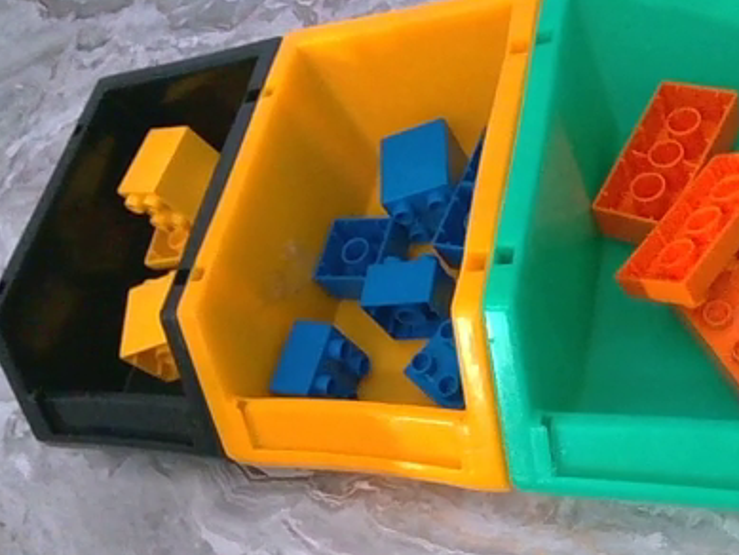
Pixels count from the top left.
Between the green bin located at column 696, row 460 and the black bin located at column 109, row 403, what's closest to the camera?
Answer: the green bin
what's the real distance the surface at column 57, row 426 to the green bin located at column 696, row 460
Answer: 0.284m
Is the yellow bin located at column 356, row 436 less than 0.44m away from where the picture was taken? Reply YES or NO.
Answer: YES
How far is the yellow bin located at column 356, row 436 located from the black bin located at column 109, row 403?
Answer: 0.127m
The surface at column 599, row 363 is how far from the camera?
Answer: 0.267m
